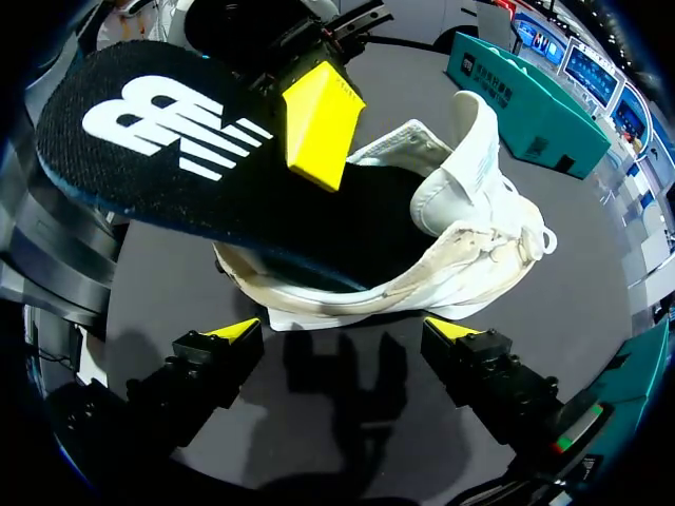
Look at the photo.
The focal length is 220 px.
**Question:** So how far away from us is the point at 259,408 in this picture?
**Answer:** It's 5.6 inches away.

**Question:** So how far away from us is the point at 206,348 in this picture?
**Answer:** It's 2.4 inches away.

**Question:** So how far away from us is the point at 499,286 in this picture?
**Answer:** It's 5.6 inches away.

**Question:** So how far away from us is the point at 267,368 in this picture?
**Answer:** It's 6.2 inches away.

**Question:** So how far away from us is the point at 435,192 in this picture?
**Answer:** It's 3.3 inches away.

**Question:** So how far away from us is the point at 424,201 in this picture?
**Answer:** It's 3.5 inches away.

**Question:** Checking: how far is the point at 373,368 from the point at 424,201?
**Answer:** approx 5.5 inches

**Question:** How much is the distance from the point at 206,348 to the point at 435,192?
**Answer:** They're about 4.2 inches apart.

